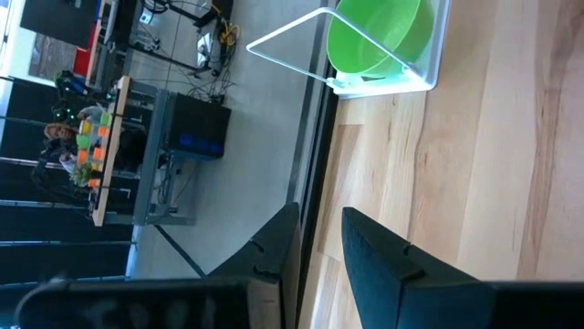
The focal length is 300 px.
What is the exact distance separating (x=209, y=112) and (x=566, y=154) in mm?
2521

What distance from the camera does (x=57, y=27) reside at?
2.278 metres

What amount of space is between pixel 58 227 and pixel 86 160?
1942 mm

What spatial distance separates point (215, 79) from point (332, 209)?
113.21 inches

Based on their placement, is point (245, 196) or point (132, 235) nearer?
point (245, 196)

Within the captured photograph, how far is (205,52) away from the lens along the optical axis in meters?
2.925

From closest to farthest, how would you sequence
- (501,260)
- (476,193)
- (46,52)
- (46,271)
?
(501,260), (476,193), (46,52), (46,271)

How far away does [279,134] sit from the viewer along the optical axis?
79.31 inches

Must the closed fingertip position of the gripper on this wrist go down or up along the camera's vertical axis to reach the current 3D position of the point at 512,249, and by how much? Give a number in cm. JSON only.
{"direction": "down", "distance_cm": 4.5}

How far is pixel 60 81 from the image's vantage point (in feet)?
10.039

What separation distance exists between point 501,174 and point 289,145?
5.507 feet

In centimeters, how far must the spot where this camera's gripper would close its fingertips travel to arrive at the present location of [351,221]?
2.0

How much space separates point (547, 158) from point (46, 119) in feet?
13.875

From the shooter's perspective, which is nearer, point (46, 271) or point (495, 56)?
point (495, 56)

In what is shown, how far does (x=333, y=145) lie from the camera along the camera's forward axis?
15.81 inches

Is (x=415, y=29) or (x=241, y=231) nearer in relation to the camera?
(x=415, y=29)

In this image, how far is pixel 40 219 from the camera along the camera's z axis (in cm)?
349.4

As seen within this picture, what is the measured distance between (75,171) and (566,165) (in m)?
2.796

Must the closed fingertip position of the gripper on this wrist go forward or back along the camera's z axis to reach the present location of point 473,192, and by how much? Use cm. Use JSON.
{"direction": "forward", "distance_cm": 14.9}

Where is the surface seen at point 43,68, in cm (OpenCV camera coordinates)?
(-272.4, -107.5, 317.0)

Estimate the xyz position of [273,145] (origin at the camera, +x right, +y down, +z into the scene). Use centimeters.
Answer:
(-14.8, -15.0, 205.5)

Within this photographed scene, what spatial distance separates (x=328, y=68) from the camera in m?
0.402

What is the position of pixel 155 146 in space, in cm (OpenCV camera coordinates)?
(-114.1, -17.0, 241.6)

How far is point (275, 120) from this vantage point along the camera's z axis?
6.829ft

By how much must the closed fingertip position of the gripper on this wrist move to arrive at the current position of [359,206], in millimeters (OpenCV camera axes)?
(68, 28, 242)

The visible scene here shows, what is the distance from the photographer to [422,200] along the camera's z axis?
0.293 meters

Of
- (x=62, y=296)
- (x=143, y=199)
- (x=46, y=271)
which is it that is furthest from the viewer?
(x=46, y=271)
